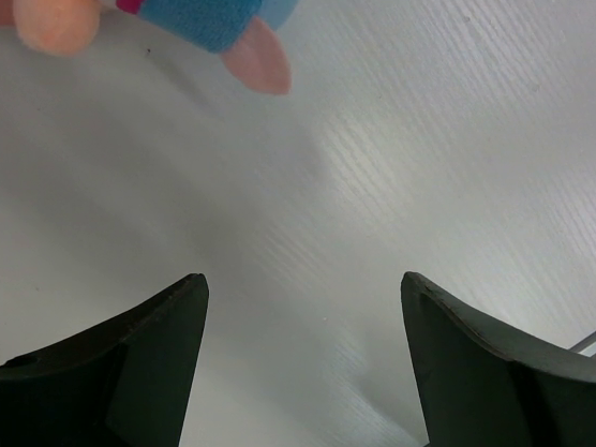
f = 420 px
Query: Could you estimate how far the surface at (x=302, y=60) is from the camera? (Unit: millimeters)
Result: around 192 millimeters
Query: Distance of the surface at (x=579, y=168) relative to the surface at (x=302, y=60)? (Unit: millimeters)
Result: around 161 millimeters
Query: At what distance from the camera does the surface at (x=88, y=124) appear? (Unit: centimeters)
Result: around 19.2 centimeters
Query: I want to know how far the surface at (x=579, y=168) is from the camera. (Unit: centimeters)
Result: around 22.5 centimeters
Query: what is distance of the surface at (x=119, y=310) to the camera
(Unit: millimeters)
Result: around 230 millimeters
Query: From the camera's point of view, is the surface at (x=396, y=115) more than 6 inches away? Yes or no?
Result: yes
